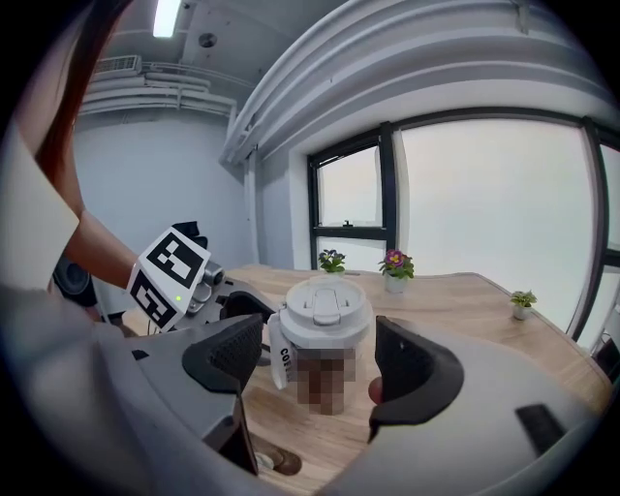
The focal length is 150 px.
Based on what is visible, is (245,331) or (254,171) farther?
(254,171)

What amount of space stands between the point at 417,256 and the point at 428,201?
43.4cm

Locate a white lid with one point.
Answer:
(327, 311)

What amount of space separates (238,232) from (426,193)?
232.4 centimetres

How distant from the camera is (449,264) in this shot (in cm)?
84.5

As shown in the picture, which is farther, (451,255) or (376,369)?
(451,255)

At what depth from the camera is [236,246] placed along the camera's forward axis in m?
2.064

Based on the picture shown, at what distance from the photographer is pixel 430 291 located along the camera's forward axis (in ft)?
1.504

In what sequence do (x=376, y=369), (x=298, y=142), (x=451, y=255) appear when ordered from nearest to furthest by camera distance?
1. (x=376, y=369)
2. (x=451, y=255)
3. (x=298, y=142)

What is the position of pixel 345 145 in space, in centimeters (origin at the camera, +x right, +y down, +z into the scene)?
(27.2, -96.8, 122.0)

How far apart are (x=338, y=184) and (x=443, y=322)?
1413 mm

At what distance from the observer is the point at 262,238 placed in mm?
2034

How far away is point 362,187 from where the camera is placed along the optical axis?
1.242m

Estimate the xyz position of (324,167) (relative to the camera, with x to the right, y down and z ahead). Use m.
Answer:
(0.079, -0.883, 1.494)

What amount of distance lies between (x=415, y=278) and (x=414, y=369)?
68.0cm

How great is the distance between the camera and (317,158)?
149.6 cm

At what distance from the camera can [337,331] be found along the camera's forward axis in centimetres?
10.4

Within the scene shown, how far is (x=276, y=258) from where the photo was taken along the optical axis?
191.1cm
